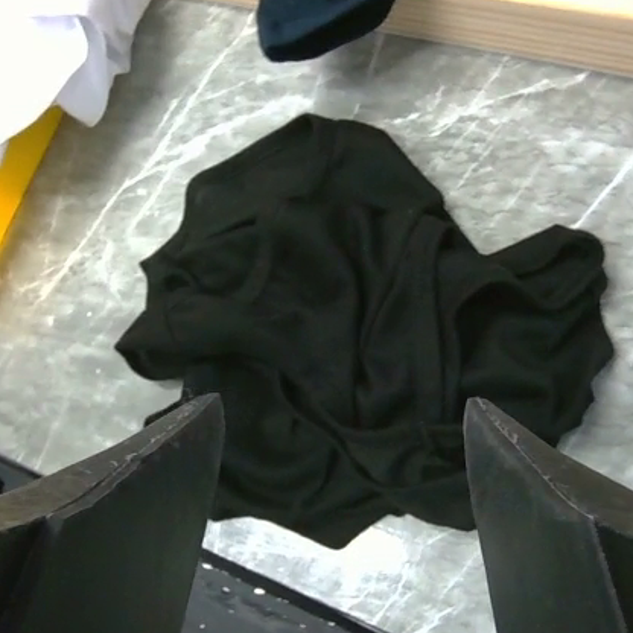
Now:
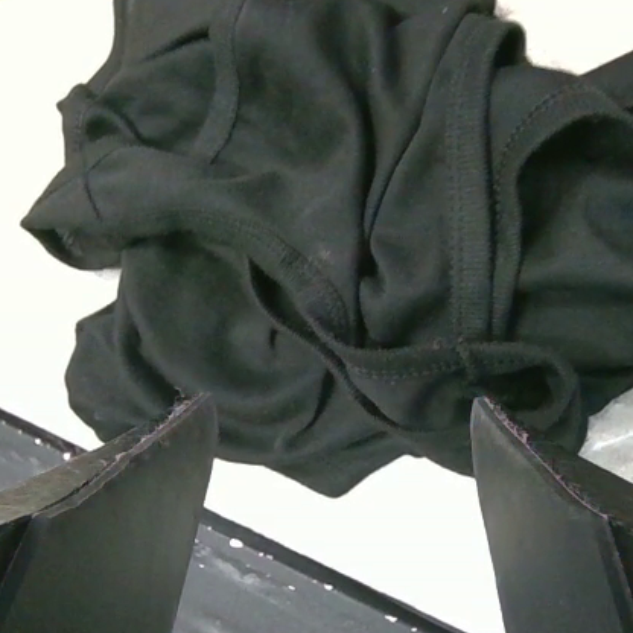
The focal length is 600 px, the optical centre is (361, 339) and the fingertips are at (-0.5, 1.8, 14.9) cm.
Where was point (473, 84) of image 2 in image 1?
[427, 260]
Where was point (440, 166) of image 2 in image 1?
[407, 309]
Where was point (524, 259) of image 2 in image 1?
[463, 369]
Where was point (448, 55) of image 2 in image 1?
[411, 242]
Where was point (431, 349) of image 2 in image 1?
[403, 429]
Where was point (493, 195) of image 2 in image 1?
[442, 328]
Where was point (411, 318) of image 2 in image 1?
[390, 409]
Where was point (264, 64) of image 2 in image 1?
[292, 243]
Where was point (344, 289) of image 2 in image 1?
[345, 391]
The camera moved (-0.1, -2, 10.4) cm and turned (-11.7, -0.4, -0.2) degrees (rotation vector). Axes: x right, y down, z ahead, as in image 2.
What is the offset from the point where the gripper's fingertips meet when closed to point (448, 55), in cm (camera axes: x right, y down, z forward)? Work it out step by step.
Same point in image 1: (411, 242)
Lens distortion: small
Corrected for the turn = (411, 242) rotated by (11.7, 0.4, 0.2) degrees = (419, 110)
Shift in y = 110 − 55 = 55 px
Pixels from centre = 110 − 339 = -229 px
Depth = (focal length × move down − pixels from centre × move ahead) / shift = (600 × (-2) − (-229) × 10.4) / 55 = (-1200 − (-2381.6)) / 55 = 1181.6 / 55 = 21.5 cm
Right of the camera = (x − centre x) × depth / focal length = (448 − 361) × 21.5 / 600 = 3.1 cm
Down from the camera = (y − centre y) × depth / focal length = (55 − 339) × 21.5 / 600 = -10.2 cm
From the fingertips = (right, down, depth) − fingertips = (3.1, -10.2, 21.5) − (-0.5, 1.8, 14.9) = (3.6, -12.0, 6.6) cm
Between the fingers? no
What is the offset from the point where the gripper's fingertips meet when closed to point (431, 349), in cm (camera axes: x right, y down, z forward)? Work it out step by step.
Same point in image 1: (403, 429)
Lens distortion: small
Corrected for the turn = (403, 429) rotated by (11.7, 0.4, 0.2) degrees = (407, 306)
Shift in y = 306 − 349 = -43 px
Pixels from centre = 306 − 339 = -33 px
Depth = (focal length × move down − pixels from centre × move ahead) / shift = (600 × (-2) − (-33) × 10.4) / (-43) = (-1200 − (-343.2)) / (-43) = -856.8 / (-43) = 19.9 cm
Right of the camera = (x − centre x) × depth / focal length = (431 − 361) × 19.9 / 600 = 2.3 cm
Down from the camera = (y − centre y) × depth / focal length = (349 − 339) × 19.9 / 600 = 0.3 cm
From the fingertips = (right, down, depth) − fingertips = (2.3, 0.3, 19.9) − (-0.5, 1.8, 14.9) = (2.8, -1.5, 5.0) cm
Between the fingers? no
